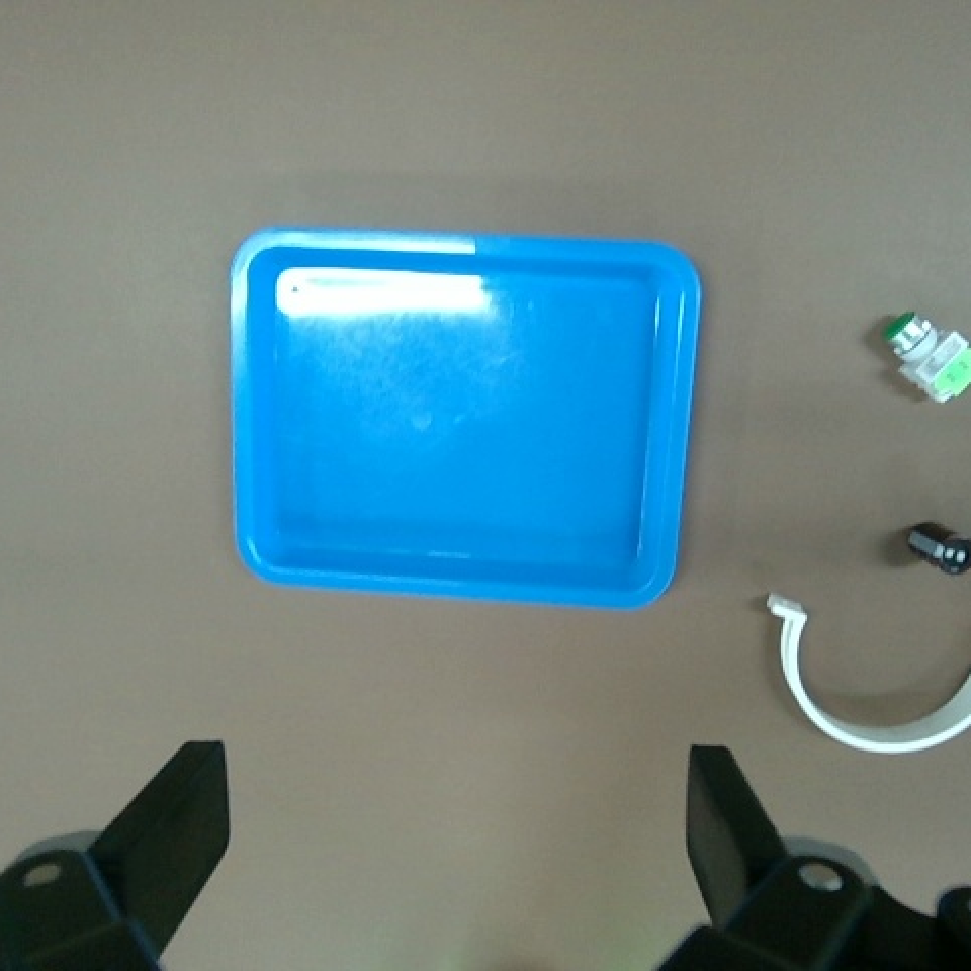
Q1. does the blue tray at (462, 405) fall within 10 inches of gripper tips
Answer in JSON.
A1. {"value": false}

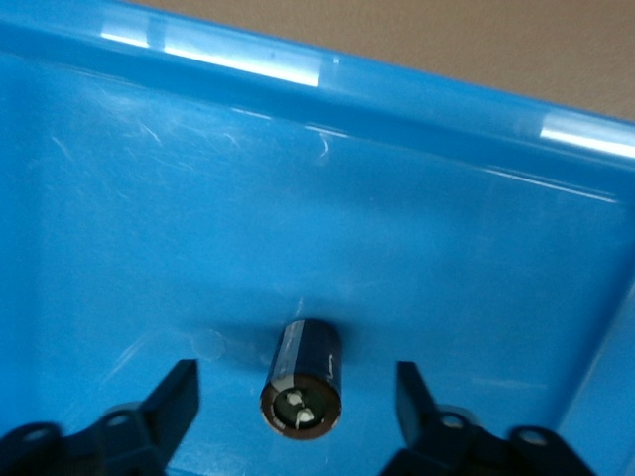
Q2. does the capacitor at (301, 397) fall within 2 inches of gripper tips
Answer in JSON.
A2. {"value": true}

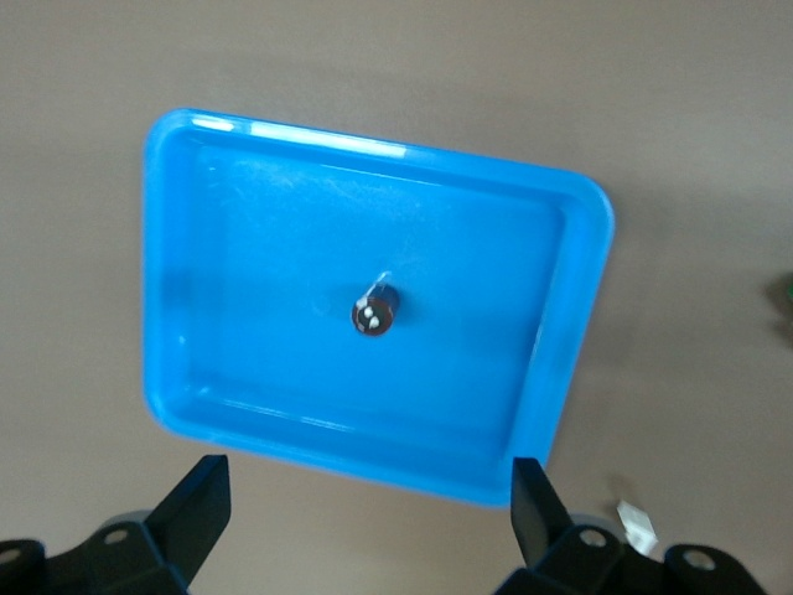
Q3. does the blue tray at (274, 222) fall within 4 inches of gripper tips
Answer in JSON.
A3. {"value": false}

